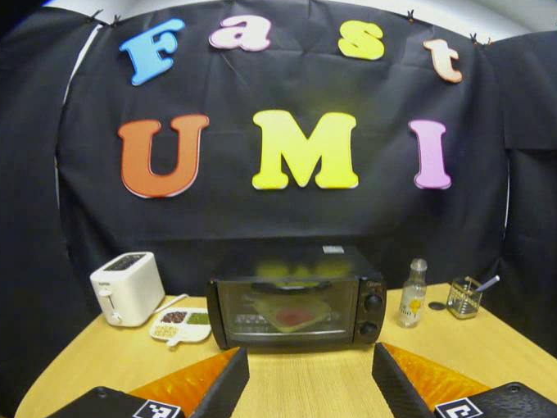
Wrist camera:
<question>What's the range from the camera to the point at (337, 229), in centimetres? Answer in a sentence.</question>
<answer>It's roughly 80.7 centimeters from the lens.</answer>
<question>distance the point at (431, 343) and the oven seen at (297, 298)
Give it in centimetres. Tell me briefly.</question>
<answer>Around 33.0 centimeters.</answer>
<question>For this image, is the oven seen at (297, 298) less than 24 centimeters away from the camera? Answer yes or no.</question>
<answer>no</answer>
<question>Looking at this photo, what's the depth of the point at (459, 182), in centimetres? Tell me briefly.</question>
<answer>Somewhere near 81.7 centimeters.</answer>
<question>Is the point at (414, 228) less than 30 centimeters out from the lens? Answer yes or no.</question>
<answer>no</answer>
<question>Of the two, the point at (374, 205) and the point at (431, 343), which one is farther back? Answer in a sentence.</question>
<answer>The point at (374, 205) is farther.</answer>
